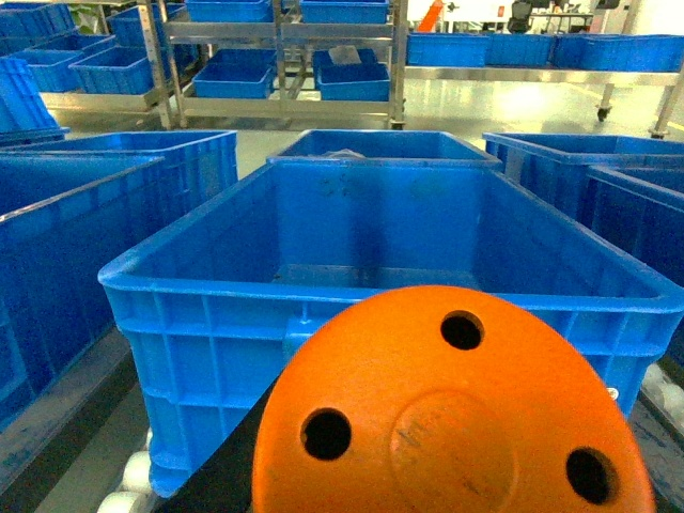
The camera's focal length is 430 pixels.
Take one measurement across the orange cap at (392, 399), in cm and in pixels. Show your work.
Actual size ≈ 5.9 cm
Edge pixels: (268, 399), (613, 399)
Size in the image = 613 - 268 = 345 px
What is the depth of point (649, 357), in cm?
23.0
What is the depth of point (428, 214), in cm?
60.9
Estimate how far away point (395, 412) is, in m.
0.067
